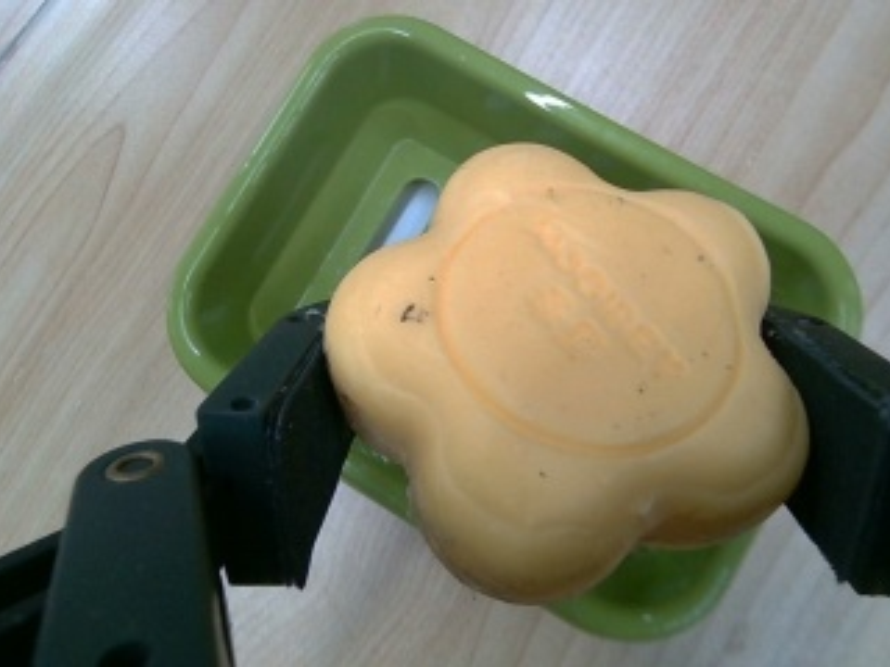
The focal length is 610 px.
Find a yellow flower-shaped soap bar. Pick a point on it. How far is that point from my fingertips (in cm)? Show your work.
Where the fingertips would meet: at (535, 373), depth ≈ 11.4 cm
Yellow flower-shaped soap bar: at (560, 376), depth ≈ 6.4 cm
Ahead = object depth − fingertip depth = 6.4 − 11.4 = -5.0 cm
Right of the fingertips ≈ -0.2 cm
Down from the fingertips ≈ -0.3 cm
Distance = √(ahead² + right² + down²) = √((-5.0)² + (-0.2)² + (-0.3)²) = 5.0 cm
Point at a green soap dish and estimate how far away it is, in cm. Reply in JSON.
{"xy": [404, 101], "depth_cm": 13.8}
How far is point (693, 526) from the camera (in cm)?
6.8
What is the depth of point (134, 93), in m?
0.168
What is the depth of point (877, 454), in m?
0.066
